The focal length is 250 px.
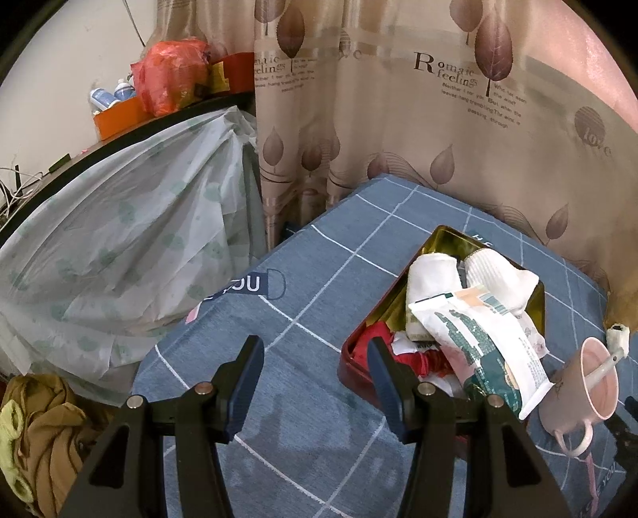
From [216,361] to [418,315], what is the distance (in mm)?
187

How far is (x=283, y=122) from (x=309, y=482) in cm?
60.4

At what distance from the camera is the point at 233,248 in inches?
28.17

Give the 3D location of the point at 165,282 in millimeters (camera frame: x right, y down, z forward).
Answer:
(-405, 21, 576)

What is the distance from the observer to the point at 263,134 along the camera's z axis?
477 millimetres

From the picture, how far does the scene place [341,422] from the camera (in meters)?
0.176

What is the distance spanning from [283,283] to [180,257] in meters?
0.444

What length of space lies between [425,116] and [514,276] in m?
0.365

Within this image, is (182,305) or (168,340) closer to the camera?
(168,340)

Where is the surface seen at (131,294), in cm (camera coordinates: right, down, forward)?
(-48.6, 5.3, 51.6)

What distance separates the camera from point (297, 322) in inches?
9.79

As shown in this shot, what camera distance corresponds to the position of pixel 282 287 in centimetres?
27.6

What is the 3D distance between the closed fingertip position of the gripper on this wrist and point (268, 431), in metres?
0.110

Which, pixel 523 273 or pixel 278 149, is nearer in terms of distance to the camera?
pixel 523 273

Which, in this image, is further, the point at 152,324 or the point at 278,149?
the point at 152,324

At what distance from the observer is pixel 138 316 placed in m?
0.538

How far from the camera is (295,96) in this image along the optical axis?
443 mm

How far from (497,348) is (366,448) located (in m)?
0.129

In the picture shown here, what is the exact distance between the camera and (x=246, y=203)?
672 millimetres

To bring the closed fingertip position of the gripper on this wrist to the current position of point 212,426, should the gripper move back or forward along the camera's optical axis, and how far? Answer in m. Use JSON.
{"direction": "back", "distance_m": 0.070}

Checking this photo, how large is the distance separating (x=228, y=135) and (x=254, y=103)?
0.512ft

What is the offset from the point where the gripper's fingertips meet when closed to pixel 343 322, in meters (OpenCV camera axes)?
(0.030, 0.015, 0.120)

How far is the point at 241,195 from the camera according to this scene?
63.2cm

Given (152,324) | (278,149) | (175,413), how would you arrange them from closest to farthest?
1. (175,413)
2. (278,149)
3. (152,324)

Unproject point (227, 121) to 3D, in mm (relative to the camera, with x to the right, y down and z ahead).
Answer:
(-233, -412, 533)

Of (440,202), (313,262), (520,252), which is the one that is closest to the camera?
(313,262)

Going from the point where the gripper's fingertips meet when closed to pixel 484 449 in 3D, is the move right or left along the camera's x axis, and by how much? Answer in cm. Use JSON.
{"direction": "right", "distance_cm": 5.1}
